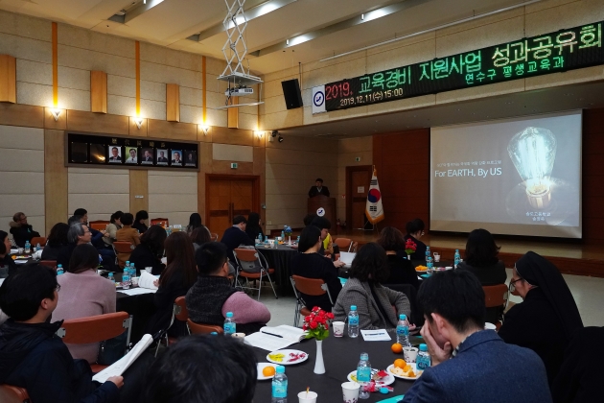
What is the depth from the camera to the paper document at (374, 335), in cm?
274.7
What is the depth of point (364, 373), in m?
2.023
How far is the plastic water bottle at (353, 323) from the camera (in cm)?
276.8
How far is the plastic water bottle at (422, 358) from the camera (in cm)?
218.8
